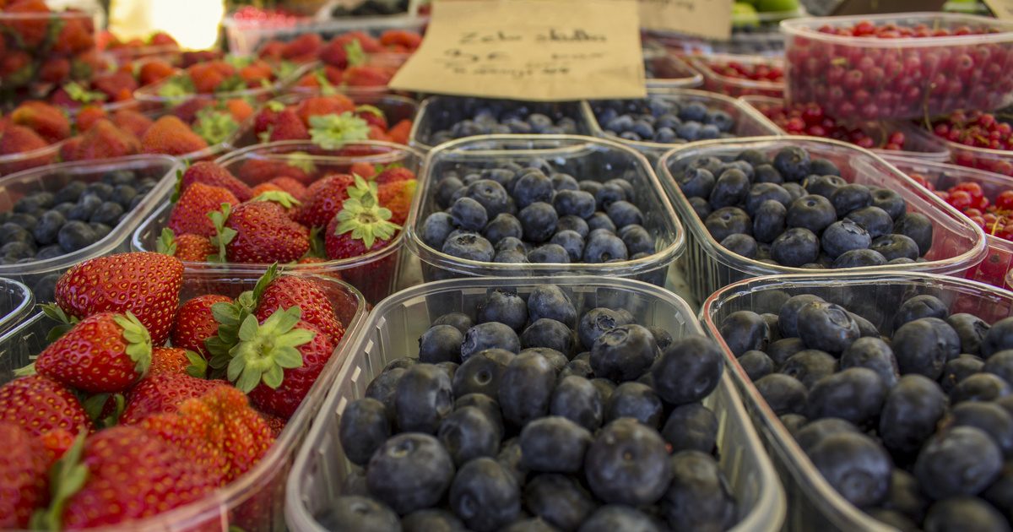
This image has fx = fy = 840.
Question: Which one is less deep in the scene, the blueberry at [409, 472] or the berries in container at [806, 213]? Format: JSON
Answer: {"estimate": "blueberry"}

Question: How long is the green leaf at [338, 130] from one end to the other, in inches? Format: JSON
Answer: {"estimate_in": 1.0}

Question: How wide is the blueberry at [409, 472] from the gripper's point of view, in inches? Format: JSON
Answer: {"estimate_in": 0.6}

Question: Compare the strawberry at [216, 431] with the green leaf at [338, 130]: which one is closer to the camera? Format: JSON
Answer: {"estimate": "strawberry"}

